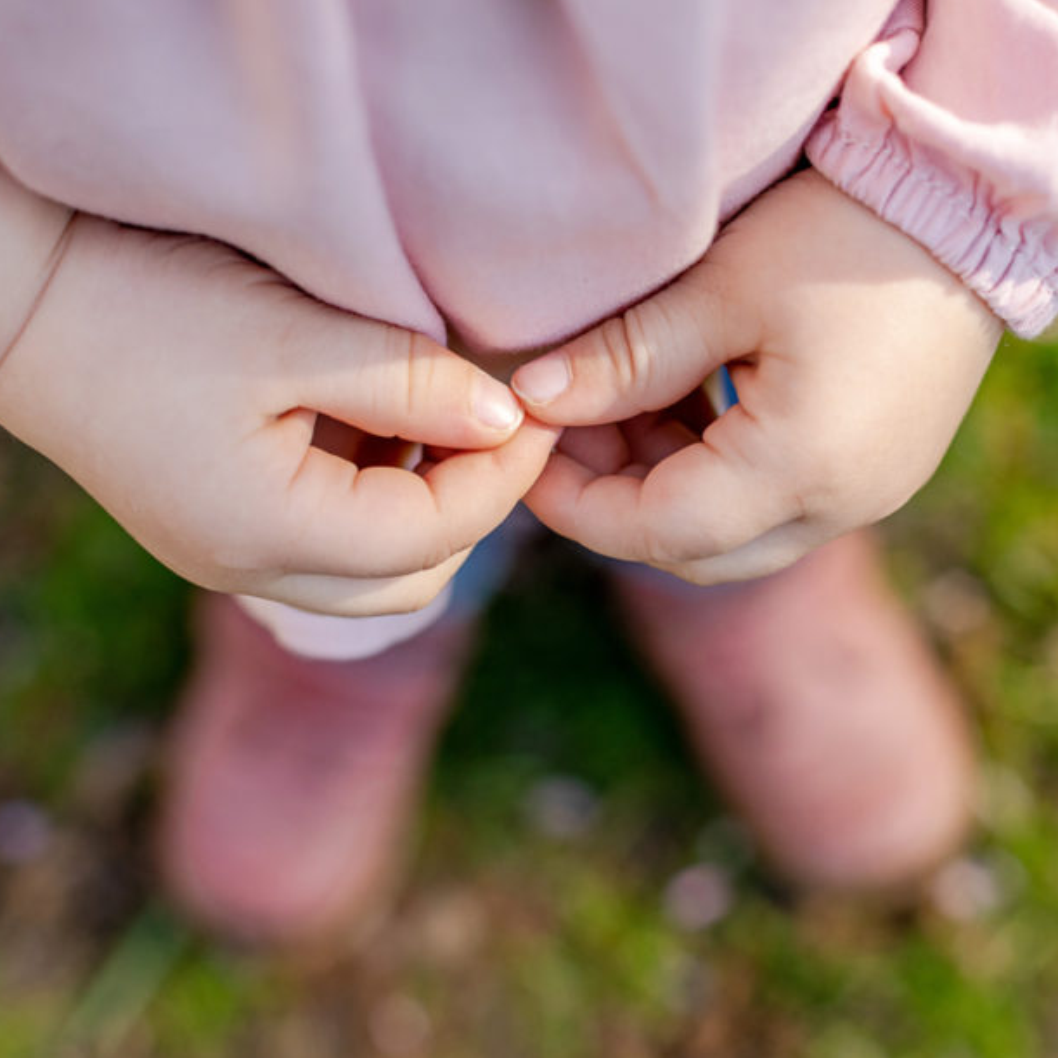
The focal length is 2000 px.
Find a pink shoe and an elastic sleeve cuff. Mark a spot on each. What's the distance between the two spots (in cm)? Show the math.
Pink shoe: pixel (816, 714), depth ≈ 52.6 cm
Elastic sleeve cuff: pixel (944, 224), depth ≈ 33.1 cm
Difference across the image ≈ 10.4 cm
Depth difference = 52.6 − 33.1 = 19.5 cm
Total distance = √(difference across the image² + depth difference²) = √(10.4² + 19.5²) = 22.1 cm
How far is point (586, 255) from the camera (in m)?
0.32
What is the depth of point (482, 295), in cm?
32.8
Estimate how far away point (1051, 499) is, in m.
0.57
